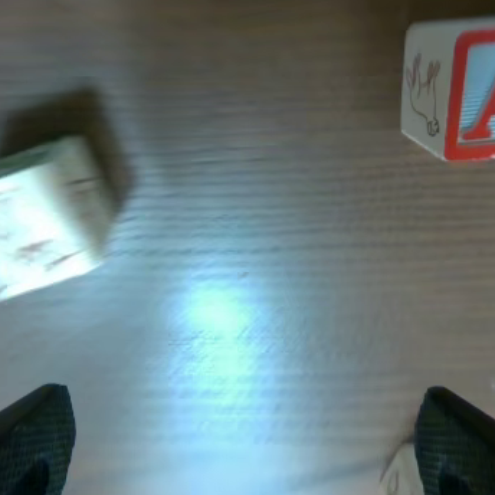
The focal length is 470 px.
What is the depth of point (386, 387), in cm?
18.3
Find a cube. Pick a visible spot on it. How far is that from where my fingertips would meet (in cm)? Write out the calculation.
Where the fingertips would meet: pixel (236, 408), depth ~ 9.5 cm
Cube: pixel (488, 65), depth ~ 10.1 cm
Ahead = object depth - fingertip depth = 10.1 - 9.5 = 0.6 cm
Right of the fingertips ~ 5.5 cm
Down from the fingertips ~ -7.2 cm
Straight-line distance = sqrt(ahead**2 + right**2 + down**2) = sqrt(0.6**2 + 5.5**2 + (-7.2)**2) = 9.1 cm
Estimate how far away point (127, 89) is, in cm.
12.8
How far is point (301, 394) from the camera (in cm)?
18.3
